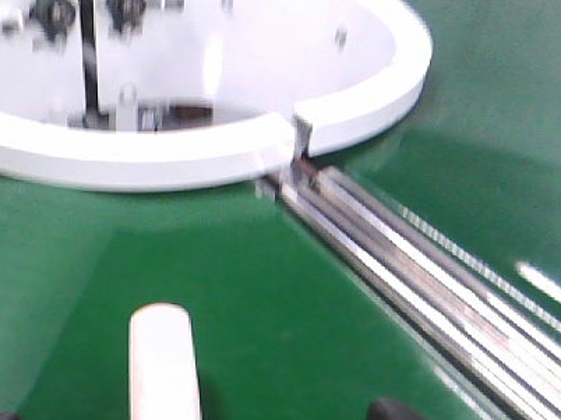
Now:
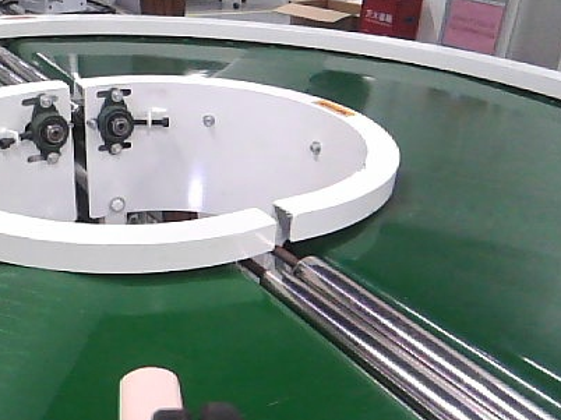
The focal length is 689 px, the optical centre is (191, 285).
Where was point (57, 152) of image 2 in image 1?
[64, 36]
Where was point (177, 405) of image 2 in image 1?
[188, 346]
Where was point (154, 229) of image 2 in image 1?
[167, 140]
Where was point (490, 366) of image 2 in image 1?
[508, 294]
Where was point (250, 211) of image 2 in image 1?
[270, 117]
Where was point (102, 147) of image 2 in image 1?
[112, 28]
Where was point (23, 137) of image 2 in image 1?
[27, 21]
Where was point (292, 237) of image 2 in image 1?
[311, 149]
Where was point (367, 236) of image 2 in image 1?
[391, 143]
